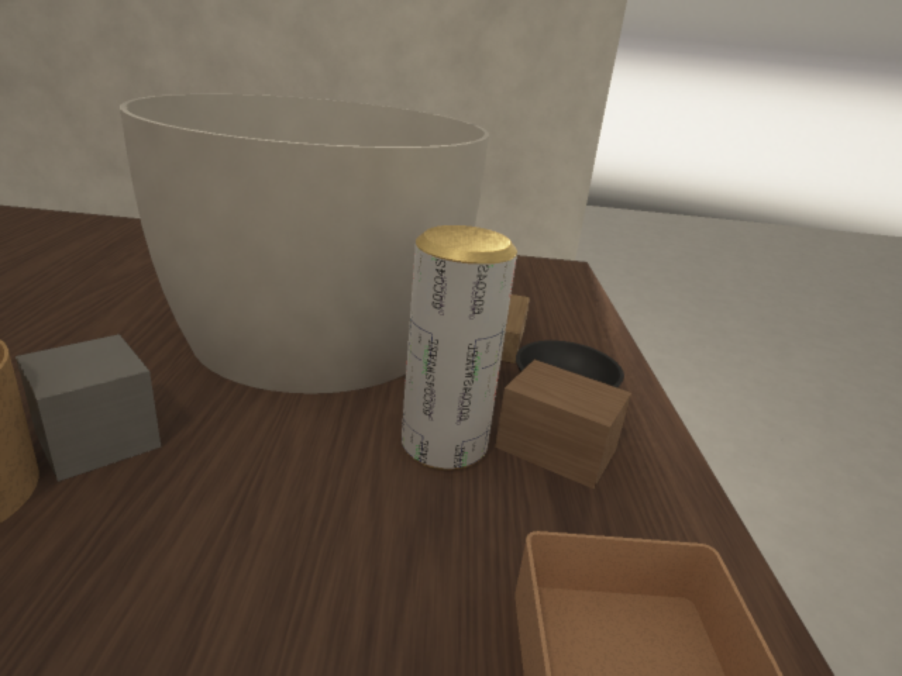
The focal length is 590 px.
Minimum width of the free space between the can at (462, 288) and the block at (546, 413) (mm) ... 6 mm
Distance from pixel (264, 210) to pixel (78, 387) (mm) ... 130 mm
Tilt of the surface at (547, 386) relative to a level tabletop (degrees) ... 0°
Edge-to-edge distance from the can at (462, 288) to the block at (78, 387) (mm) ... 138 mm
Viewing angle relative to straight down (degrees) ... 64°
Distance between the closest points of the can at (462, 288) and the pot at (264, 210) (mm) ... 32 mm
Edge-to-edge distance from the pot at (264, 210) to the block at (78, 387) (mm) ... 44 mm
